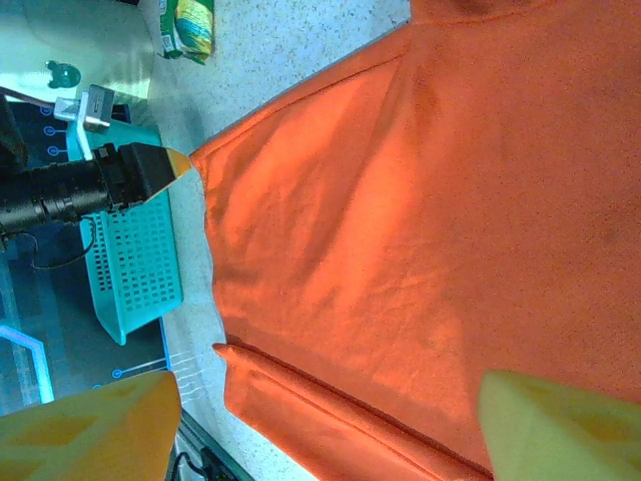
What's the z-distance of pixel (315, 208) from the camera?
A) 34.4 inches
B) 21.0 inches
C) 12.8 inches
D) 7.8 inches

C

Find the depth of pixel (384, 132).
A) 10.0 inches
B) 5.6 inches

A

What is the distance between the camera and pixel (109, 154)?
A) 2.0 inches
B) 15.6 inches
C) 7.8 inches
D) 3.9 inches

B

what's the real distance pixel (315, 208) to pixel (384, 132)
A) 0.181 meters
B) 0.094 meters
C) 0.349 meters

B

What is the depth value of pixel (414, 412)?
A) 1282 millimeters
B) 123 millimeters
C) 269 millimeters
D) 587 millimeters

C

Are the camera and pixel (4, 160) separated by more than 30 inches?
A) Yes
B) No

B

